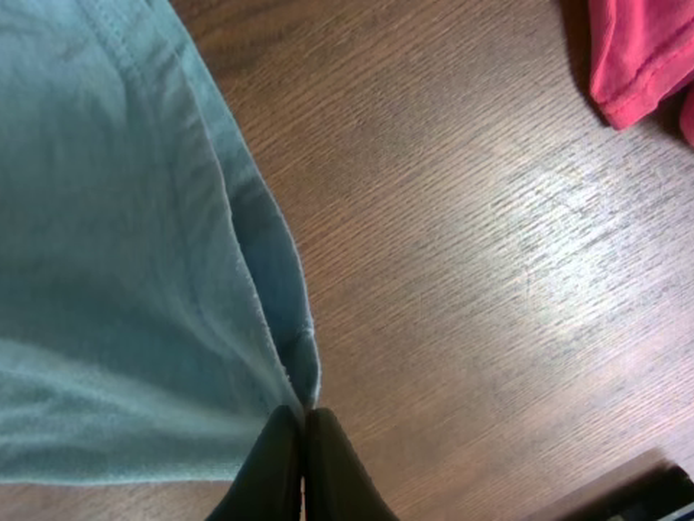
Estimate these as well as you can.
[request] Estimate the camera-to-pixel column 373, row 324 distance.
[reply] Somewhere near 227 mm.
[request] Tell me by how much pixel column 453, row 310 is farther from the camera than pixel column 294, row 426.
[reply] It's 148 mm farther away.
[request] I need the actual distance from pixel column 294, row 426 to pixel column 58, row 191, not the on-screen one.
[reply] I'd say 152 mm.
